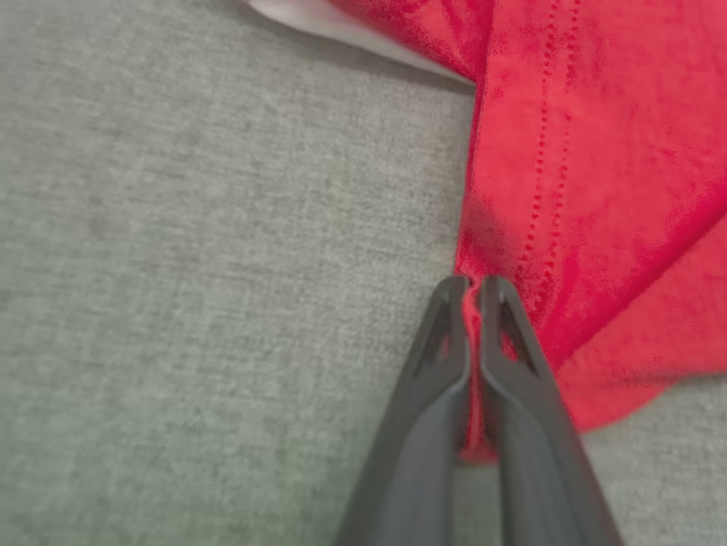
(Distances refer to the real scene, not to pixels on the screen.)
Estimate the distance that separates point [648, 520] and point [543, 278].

About 4.8 centimeters.

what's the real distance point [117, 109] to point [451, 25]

7.3 centimeters

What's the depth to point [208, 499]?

The camera is 8.8 centimeters from point [208, 499].

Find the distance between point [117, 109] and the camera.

The depth is 11.8 centimeters.

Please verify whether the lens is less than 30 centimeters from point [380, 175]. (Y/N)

Y.

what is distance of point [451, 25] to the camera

Roughly 12.2 centimeters.

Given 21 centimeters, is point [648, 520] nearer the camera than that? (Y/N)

Y.

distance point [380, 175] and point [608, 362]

Around 6.0 centimeters.

